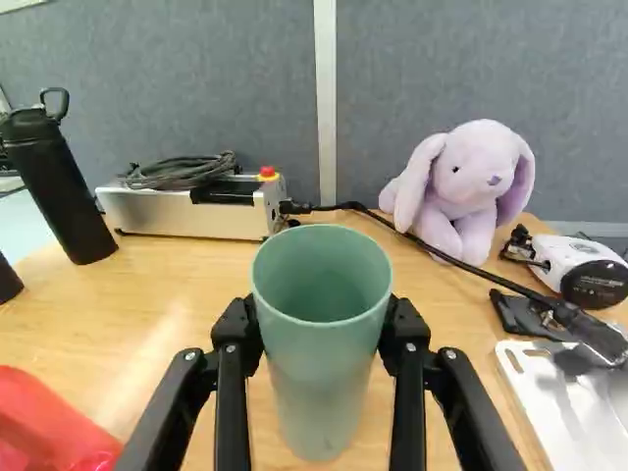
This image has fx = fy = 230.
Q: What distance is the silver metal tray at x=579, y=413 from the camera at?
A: Measured from the camera, the silver metal tray at x=579, y=413 is 18.6 cm away.
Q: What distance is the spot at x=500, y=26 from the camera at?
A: Measured from the camera, the spot at x=500, y=26 is 40.3 cm away.
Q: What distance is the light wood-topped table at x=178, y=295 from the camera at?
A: Measured from the camera, the light wood-topped table at x=178, y=295 is 33.0 cm away.
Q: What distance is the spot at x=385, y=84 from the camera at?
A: Measured from the camera, the spot at x=385, y=84 is 46.6 cm away.
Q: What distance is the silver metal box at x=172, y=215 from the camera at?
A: Measured from the camera, the silver metal box at x=172, y=215 is 42.8 cm away.
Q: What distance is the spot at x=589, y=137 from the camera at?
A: Measured from the camera, the spot at x=589, y=137 is 48.3 cm away.
